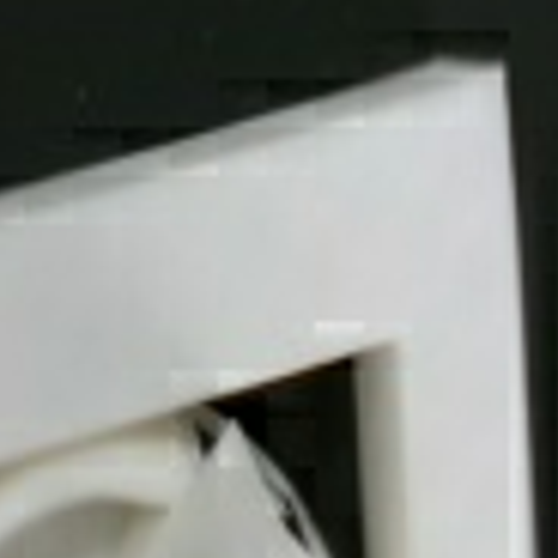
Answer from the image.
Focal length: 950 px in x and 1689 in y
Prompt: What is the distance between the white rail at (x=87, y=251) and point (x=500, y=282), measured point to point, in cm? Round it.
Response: Close to 6cm.

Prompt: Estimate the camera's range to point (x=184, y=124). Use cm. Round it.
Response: The depth is 17cm.

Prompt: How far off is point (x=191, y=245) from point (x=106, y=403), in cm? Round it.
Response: About 2cm apart.

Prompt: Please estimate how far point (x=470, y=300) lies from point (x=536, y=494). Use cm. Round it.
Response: approx 5cm

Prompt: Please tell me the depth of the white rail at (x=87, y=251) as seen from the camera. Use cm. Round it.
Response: The white rail at (x=87, y=251) sits about 14cm away.

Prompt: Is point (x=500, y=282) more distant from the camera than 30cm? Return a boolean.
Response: false

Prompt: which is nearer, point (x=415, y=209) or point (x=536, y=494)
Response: Point (x=415, y=209) is closer.

